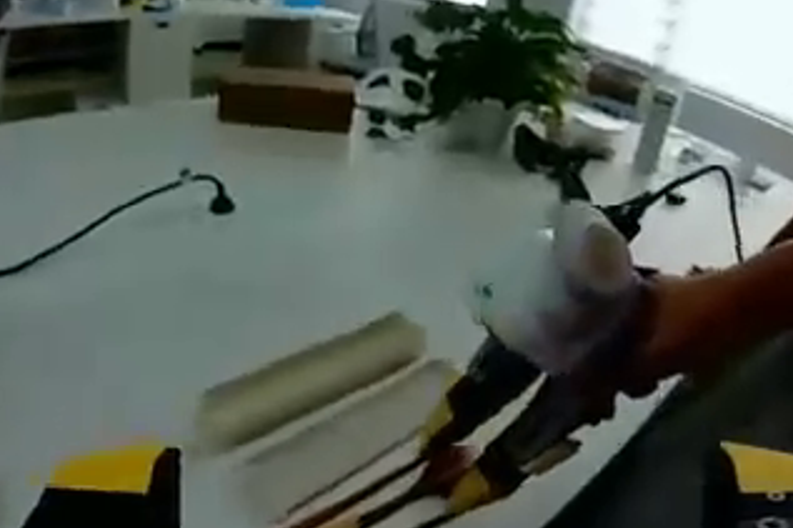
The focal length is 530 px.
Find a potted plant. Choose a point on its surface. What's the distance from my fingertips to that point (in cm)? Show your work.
Where the fingertips would meet: pixel (452, 415), depth ≈ 12.4 cm
Potted plant: pixel (499, 66), depth ≈ 114.2 cm
Forward = object depth − fingertip depth = 114.2 − 12.4 = 101.8 cm
Right of the fingertips ≈ 8.3 cm
Down from the fingertips ≈ -37.2 cm
Distance = √(forward² + right² + down²) = √(101.8² + 8.3² + (-37.2)²) = 108.7 cm
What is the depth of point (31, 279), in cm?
46.5
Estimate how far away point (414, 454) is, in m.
0.409
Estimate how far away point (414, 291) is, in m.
0.636
